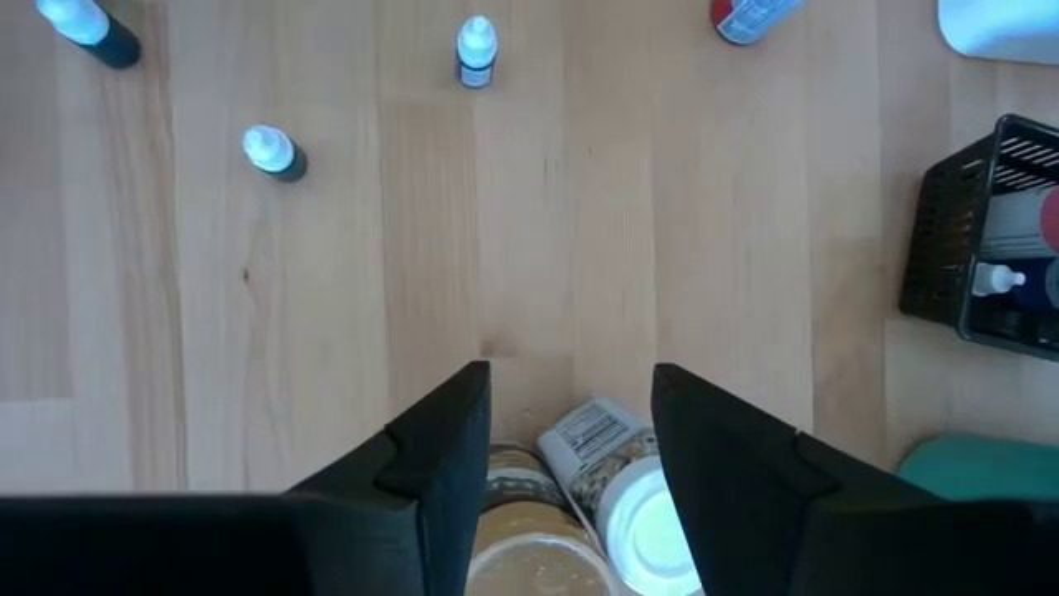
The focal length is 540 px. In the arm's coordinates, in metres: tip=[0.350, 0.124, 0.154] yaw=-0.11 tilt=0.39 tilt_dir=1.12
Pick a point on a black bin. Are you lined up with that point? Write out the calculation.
Black bin: pixel (1010, 164)
Going straight down, the gripper lands at: (503, 333)
Gap right in the image ≈ 0.273 m
Gap up in the image ≈ 0.093 m
Image right, in the arm's axes = (cos(yaw), sin(yaw)) = (cos(-0.11), sin(-0.11)) = (0.994, -0.110)
Image up, in the arm's axes = (-sin(yaw), cos(yaw)) = (0.110, 0.994)
Move = gap right × image right + gap up × image up = 0.273 × (0.994, -0.110) + 0.093 × (0.110, 0.994) = (0.282, 0.062) m
Goal = tip + move = (0.350, 0.124) + (0.282, 0.062) = (0.632, 0.186) m
Length of the move = √(0.282² + 0.062²) = 0.289 m
Lined up (within 0.02 m)? 0.289 ≥ 0.02, so no
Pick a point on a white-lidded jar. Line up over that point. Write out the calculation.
White-lidded jar: pixel (598, 446)
Going straight down, the gripper lands at: (503, 333)
Gap right in the image ≈ 0.034 m
Gap up in the image ≈ -0.043 m
Image right, in the arm's axes = (cos(yaw), sin(yaw)) = (cos(-0.11), sin(-0.11)) = (0.994, -0.110)
Image up, in the arm's axes = (-sin(yaw), cos(yaw)) = (0.110, 0.994)
Move = gap right × image right + gap up × image up = 0.034 × (0.994, -0.110) + (-0.043) × (0.110, 0.994) = (0.029, -0.046) m
Goal = tip + move = (0.350, 0.124) + (0.029, -0.046) = (0.379, 0.078) m
Length of the move = √(0.029² + (-0.046)²) = 0.054 m
Lined up before moving (within 0.02 m)? 0.054 ≥ 0.02, so no
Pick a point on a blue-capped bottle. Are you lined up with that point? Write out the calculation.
Blue-capped bottle: pixel (101, 42)
Going straight down, the gripper lands at: (503, 333)
Gap right in the image ≈ -0.174 m
Gap up in the image ≈ 0.125 m
Image right, in the arm's axes = (cos(yaw), sin(yaw)) = (cos(-0.11), sin(-0.11)) = (0.994, -0.110)
Image up, in the arm's axes = (-sin(yaw), cos(yaw)) = (0.110, 0.994)
Move = gap right × image right + gap up × image up = -0.174 × (0.994, -0.110) + 0.125 × (0.110, 0.994) = (-0.159, 0.143) m
Goal = tip + move = (0.350, 0.124) + (-0.159, 0.143) = (0.191, 0.267) m
Length of the move = √((-0.159)² + 0.143²) = 0.214 m
Lined up (within 0.02 m)? 0.214 ≥ 0.02, so no
